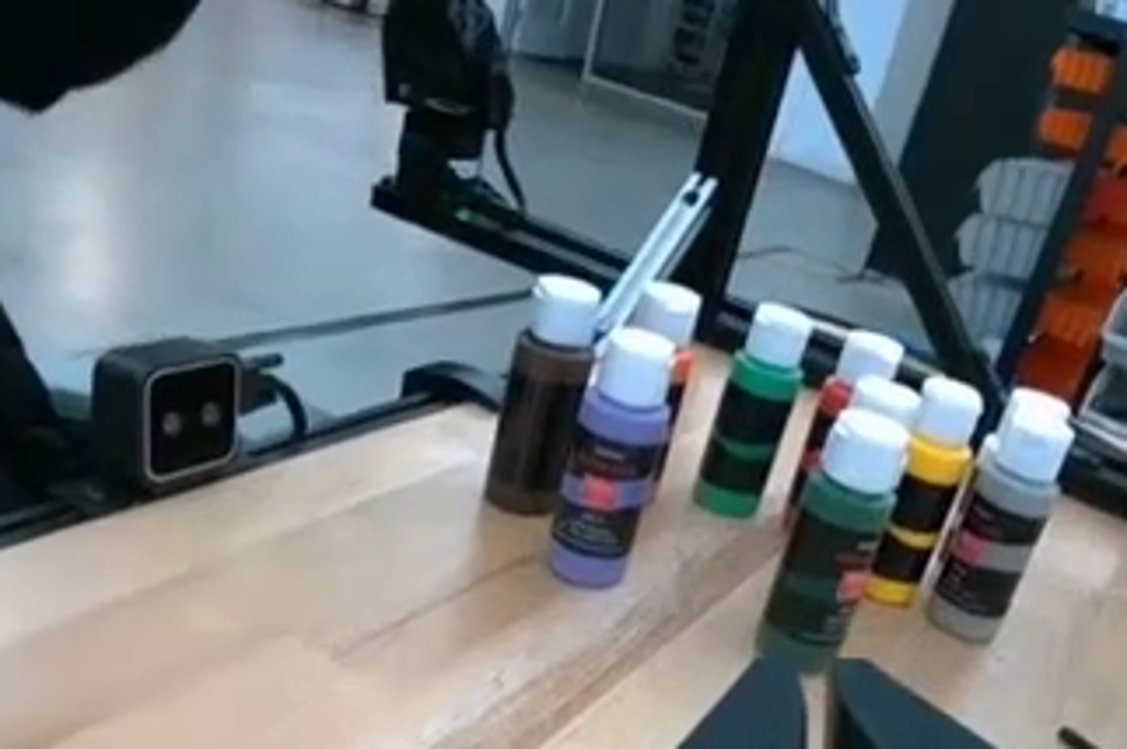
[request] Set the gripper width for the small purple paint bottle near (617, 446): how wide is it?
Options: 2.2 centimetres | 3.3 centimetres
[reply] 3.3 centimetres
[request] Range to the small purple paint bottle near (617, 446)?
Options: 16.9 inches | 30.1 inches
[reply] 16.9 inches
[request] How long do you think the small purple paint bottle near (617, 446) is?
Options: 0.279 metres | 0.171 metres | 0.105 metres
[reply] 0.105 metres
